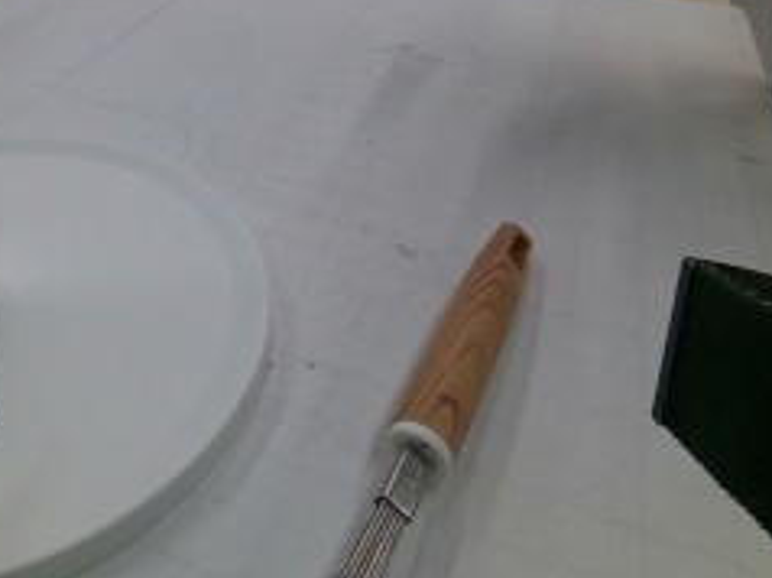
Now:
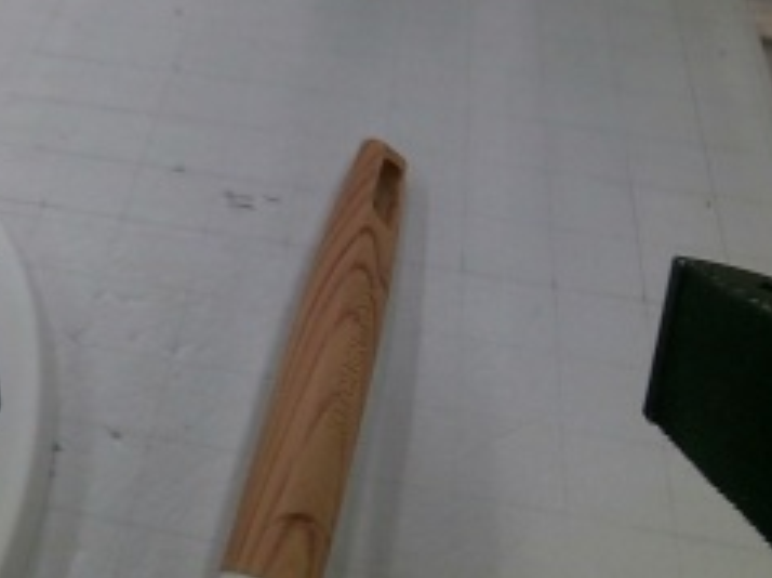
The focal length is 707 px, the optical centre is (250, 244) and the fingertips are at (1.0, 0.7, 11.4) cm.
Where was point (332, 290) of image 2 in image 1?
[476, 292]
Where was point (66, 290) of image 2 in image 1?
[282, 281]
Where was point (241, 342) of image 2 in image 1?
[404, 330]
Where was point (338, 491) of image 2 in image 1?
[476, 399]
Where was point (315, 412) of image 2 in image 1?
[463, 348]
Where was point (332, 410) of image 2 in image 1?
[475, 351]
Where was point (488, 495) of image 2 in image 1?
[583, 449]
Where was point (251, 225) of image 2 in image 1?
[415, 266]
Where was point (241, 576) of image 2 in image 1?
[408, 421]
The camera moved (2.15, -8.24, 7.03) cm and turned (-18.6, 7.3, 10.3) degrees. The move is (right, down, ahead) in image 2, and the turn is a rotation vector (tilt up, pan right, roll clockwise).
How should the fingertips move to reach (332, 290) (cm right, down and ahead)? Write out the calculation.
In image 1: (476, 292)
Lens distortion: small
Without the rotation = (476, 292) rotated by (18.6, -7.3, -10.3) degrees = (371, 27)
Parallax in y = 27 - 290 = -263 px
Pixels from centre = 27 - 244 = -217 px
Depth = (focal length * move down - pixels from centre * move ahead) / parallax = (707 * (-8.24) - (-217) * 7.03) / (-263) = (-5825.68 - (-1525.51)) / (-263) = -4300.17 / (-263) = 16.4 cm
Right of the camera = (x - centre x) * depth / focal length = (332 - 250) * 16.4 / 707 = 1.9 cm
Down from the camera = (y - centre y) * depth / focal length = (290 - 244) * 16.4 / 707 = 1.1 cm
Offset = (right, down, depth) - fingertips = (1.9, 1.1, 16.4) - (1.0, 0.7, 11.4) = (0.9, 0.4, 5.0) cm
If I closed now, would that point be between the fingertips? no
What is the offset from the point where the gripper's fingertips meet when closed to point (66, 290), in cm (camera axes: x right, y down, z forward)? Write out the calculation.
In image 1: (282, 281)
Lens distortion: small
Without the rotation = (282, 281) rotated by (18.6, -7.3, -10.3) degrees = (176, 49)
Parallax in y = 49 - 290 = -241 px
Pixels from centre = 49 - 244 = -195 px
Depth = (focal length * move down - pixels from centre * move ahead) / parallax = (707 * (-8.24) - (-195) * 7.03) / (-241) = (-5825.68 - (-1370.85)) / (-241) = -4454.83 / (-241) = 18.5 cm
Right of the camera = (x - centre x) * depth / focal length = (66 - 250) * 18.5 / 707 = -4.8 cm
Down from the camera = (y - centre y) * depth / focal length = (290 - 244) * 18.5 / 707 = 1.2 cm
Offset = (right, down, depth) - fingertips = (-4.8, 1.2, 18.5) - (1.0, 0.7, 11.4) = (-5.8, 0.5, 7.1) cm
If I closed now, would that point be between the fingertips? no
